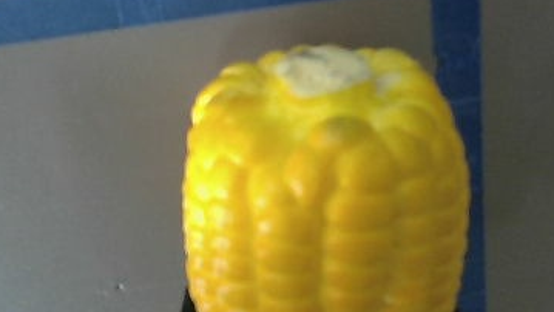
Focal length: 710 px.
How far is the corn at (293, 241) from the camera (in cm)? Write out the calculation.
Physical size ≈ 4.5 cm
Edges: (185, 241), (465, 241)
Apparent size = 465 - 185 = 280 px
Distance from the camera = focal length * physical size / apparent size = 710 * 4.5 / 280 = 11.4 cm
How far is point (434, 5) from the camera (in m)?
0.144
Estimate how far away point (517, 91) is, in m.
0.151
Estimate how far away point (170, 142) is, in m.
0.151
